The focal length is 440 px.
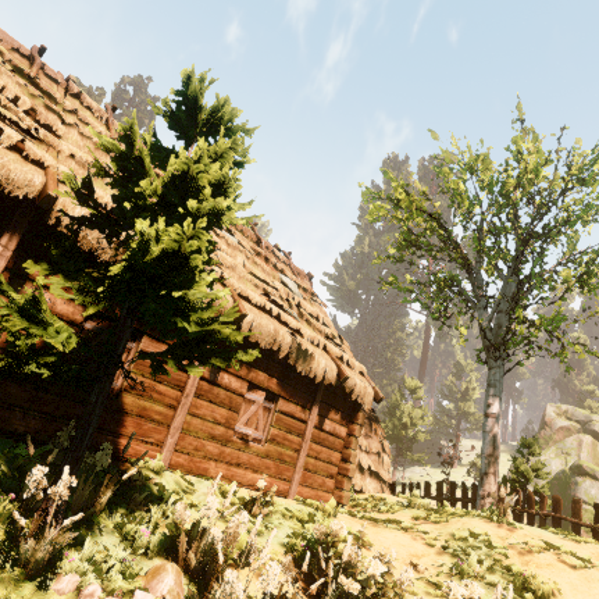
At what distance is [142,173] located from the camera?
5.93 metres

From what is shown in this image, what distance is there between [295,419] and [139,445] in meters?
4.29

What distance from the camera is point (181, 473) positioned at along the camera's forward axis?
869 cm

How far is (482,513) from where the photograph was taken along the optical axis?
11.1 metres

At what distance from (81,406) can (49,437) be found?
63cm

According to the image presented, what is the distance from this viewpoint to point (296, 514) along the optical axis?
8505 millimetres

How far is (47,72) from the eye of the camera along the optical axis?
10.5 m

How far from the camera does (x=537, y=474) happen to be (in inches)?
667

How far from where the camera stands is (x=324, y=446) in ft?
40.2

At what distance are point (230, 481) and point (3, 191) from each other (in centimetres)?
701

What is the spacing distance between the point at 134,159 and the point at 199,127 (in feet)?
4.47

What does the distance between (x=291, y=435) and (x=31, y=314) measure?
7.82 m

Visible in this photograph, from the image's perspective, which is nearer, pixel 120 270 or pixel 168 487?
pixel 120 270

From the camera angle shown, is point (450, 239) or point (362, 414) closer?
point (362, 414)

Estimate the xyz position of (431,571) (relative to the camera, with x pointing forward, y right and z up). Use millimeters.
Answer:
(7771, 2321, -4799)

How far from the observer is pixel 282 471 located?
1097 centimetres

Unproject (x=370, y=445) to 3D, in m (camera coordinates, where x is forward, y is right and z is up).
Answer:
(14.93, 2.38, -4.93)

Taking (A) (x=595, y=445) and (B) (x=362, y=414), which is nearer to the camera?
(B) (x=362, y=414)

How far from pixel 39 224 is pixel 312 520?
712 cm

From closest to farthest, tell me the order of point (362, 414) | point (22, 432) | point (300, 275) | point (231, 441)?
point (22, 432), point (231, 441), point (362, 414), point (300, 275)

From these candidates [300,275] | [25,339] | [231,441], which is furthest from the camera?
[300,275]

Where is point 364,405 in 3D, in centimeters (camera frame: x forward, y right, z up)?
(1311, 193, -313)

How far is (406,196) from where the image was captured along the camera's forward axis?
53.5 ft
